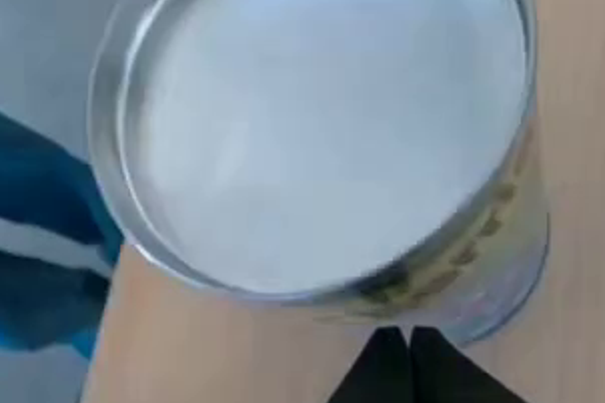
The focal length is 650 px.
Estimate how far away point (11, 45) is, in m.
1.56
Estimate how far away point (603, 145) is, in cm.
16.8
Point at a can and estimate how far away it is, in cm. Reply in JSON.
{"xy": [453, 283], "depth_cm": 11.9}
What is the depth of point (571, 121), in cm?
17.2
